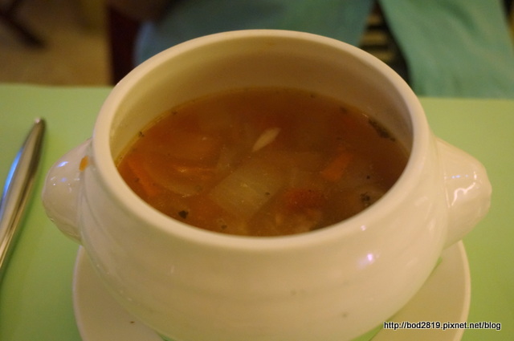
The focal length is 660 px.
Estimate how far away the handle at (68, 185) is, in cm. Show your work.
Opposite edges: (88, 140), (79, 242)
Physical size ~ 3.9 cm
Size in the image = sqrt((88 - 79)**2 + (242 - 140)**2) = 102 px
Depth = focal length * physical size / size in the image = 660 * 3.9 / 102 = 25.2 cm
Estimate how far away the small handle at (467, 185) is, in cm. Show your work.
Opposite edges: (439, 138), (448, 246)
Physical size ~ 4.1 cm
Size in the image = sqrt((448 - 439)**2 + (246 - 138)**2) = 108 px
Depth = focal length * physical size / size in the image = 660 * 4.1 / 108 = 25.1 cm
